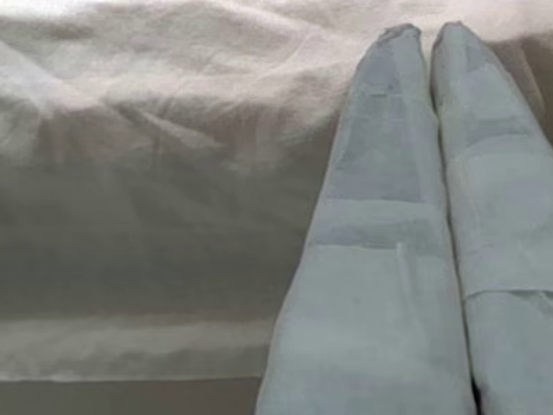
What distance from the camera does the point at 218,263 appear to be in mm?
802

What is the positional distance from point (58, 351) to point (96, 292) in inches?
2.31

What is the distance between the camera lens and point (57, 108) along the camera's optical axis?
76.0cm

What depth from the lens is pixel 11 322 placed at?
83.0cm

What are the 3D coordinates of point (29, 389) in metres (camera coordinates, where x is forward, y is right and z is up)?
(0.836, -0.215, -0.157)

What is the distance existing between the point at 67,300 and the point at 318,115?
287mm

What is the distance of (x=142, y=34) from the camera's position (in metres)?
0.770

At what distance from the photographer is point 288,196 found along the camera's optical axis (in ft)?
2.496

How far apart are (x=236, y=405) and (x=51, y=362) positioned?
17.3 cm

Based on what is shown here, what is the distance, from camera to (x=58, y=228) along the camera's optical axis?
80.4cm

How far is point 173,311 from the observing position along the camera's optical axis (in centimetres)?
82.0

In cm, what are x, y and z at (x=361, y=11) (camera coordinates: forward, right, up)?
(75.0, 7.4, 16.8)

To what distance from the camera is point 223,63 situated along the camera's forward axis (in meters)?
0.757

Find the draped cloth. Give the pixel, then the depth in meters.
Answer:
(128, 151), 0.762 meters
